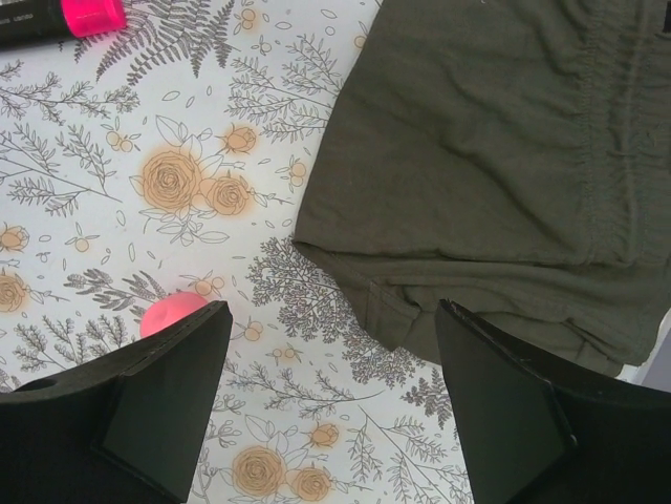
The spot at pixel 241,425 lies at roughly twelve inches from the camera.
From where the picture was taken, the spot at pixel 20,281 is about eleven inches away.
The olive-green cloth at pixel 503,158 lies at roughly ten inches from the camera.
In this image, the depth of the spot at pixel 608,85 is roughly ten inches.
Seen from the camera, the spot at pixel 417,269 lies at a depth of eleven inches.
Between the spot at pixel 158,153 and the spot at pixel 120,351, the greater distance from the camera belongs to the spot at pixel 158,153.
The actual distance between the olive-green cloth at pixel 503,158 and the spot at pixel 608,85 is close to three inches.
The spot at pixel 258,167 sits eleven inches from the camera.
